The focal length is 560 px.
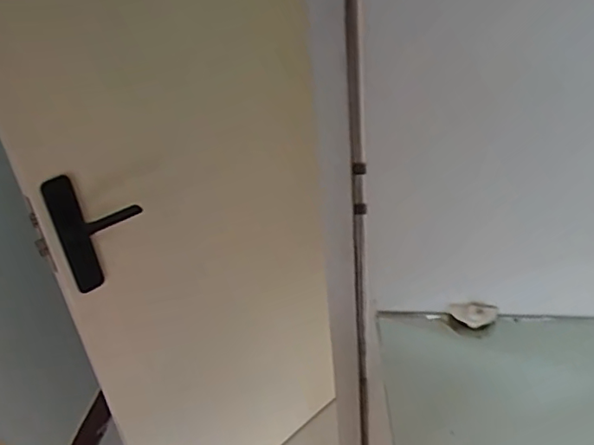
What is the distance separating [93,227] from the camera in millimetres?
896

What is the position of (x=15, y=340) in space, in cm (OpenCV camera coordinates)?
(-50.3, 21.1, 99.6)

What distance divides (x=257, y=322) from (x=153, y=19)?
2.852 ft

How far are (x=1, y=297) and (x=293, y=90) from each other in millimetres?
714

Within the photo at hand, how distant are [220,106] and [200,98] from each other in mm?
32

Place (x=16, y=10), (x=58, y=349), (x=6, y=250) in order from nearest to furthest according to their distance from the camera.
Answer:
(x=16, y=10) → (x=6, y=250) → (x=58, y=349)

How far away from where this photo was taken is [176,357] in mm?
1111

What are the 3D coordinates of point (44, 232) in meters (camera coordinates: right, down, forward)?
(-0.407, 0.016, 0.899)

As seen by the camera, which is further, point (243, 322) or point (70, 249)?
point (243, 322)

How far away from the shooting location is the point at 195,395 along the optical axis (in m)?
1.17

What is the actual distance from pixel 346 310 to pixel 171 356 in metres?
0.82

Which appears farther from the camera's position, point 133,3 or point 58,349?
point 58,349

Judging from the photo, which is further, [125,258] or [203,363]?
[203,363]

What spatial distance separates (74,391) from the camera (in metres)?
1.05

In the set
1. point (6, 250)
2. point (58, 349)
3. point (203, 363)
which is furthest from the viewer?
point (203, 363)

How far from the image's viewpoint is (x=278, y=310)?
1.07 m

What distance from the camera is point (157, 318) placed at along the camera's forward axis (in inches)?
41.25

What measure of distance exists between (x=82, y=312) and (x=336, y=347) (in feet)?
2.46

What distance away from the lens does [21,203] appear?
33.81 inches

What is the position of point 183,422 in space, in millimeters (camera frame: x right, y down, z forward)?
(-245, 430, 1197)

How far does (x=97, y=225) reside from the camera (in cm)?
89.0

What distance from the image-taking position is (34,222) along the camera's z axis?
881 mm

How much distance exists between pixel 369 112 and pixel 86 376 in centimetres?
83.4
